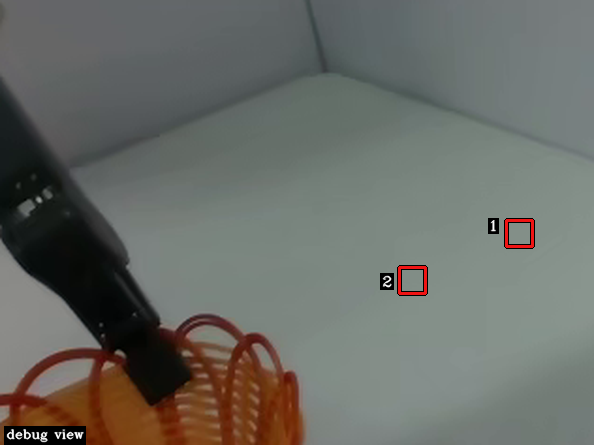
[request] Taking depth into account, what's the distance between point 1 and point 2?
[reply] 68 millimetres
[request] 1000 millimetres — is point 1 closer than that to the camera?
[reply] Yep
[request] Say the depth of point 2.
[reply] 604 millimetres
